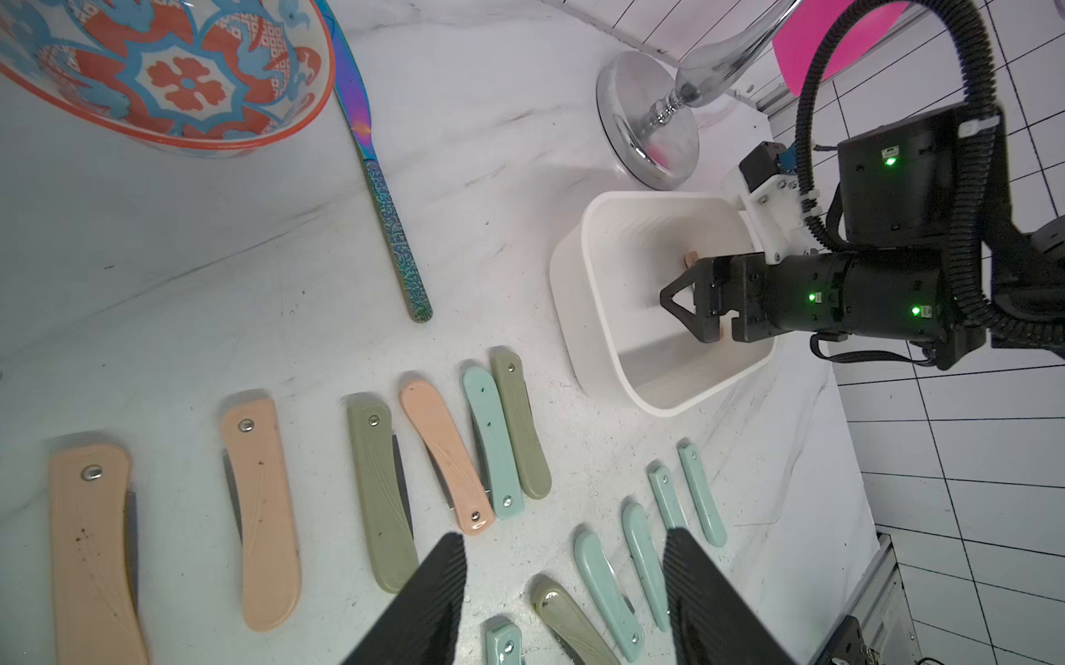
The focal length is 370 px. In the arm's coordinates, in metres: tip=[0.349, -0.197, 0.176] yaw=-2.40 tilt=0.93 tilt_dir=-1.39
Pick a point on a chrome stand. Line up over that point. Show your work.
Chrome stand: pixel (645, 126)
Spot straight below the gripper: (551, 545)
Gap right in the picture: about 0.215 m
Gap up in the picture: about 0.339 m
Picture right, in the arm's axes = (cos(yaw), sin(yaw)) = (cos(-2.40), sin(-2.40)) = (-0.737, -0.675)
Picture up, in the arm's axes = (-sin(yaw), cos(yaw)) = (0.675, -0.737)
Move = gap right * picture right + gap up * picture up = 0.215 * (-0.737, -0.675) + 0.339 * (0.675, -0.737) = (0.070, -0.395) m
Goal = tip + move = (0.349, -0.197) + (0.070, -0.395) = (0.419, -0.592) m
Distance to move = sqrt(0.070^2 + (-0.395)^2) = 0.401 m
Lined up to begin with (within 0.02 m)? 0.401 >= 0.02, so no
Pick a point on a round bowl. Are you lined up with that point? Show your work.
Round bowl: pixel (174, 76)
Spot straight below the gripper: (551, 545)
Gap right in the picture: about -0.131 m
Gap up in the picture: about 0.193 m
Picture right, in the arm's axes = (cos(yaw), sin(yaw)) = (cos(-2.40), sin(-2.40)) = (-0.737, -0.675)
Picture up, in the arm's axes = (-sin(yaw), cos(yaw)) = (0.675, -0.737)
Move = gap right * picture right + gap up * picture up = -0.131 * (-0.737, -0.675) + 0.193 * (0.675, -0.737) = (0.227, -0.054) m
Goal = tip + move = (0.349, -0.197) + (0.227, -0.054) = (0.576, -0.251) m
Distance to move = sqrt(0.227^2 + (-0.054)^2) = 0.233 m
Lined up (within 0.02 m)? 0.233 >= 0.02, so no
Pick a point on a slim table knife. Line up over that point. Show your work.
Slim table knife: pixel (391, 224)
Spot straight below the gripper: (551, 545)
Gap right in the picture: about -0.021 m
Gap up in the picture: about 0.155 m
Picture right, in the arm's axes = (cos(yaw), sin(yaw)) = (cos(-2.40), sin(-2.40)) = (-0.737, -0.675)
Picture up, in the arm's axes = (-sin(yaw), cos(yaw)) = (0.675, -0.737)
Move = gap right * picture right + gap up * picture up = -0.021 * (-0.737, -0.675) + 0.155 * (0.675, -0.737) = (0.120, -0.100) m
Goal = tip + move = (0.349, -0.197) + (0.120, -0.100) = (0.469, -0.297) m
Distance to move = sqrt(0.120^2 + (-0.100)^2) = 0.156 m
Lined up to begin with (within 0.02 m)? 0.156 >= 0.02, so no
